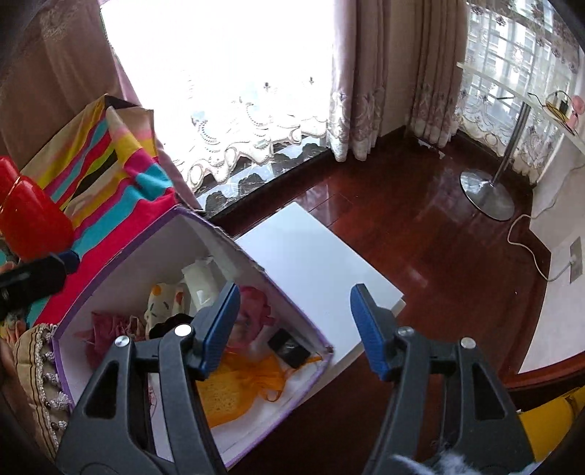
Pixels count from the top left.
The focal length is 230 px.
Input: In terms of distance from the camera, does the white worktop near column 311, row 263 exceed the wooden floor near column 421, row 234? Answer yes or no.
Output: no
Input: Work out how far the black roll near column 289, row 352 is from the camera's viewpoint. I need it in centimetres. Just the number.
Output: 23.0
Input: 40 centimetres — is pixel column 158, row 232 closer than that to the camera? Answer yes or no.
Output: yes
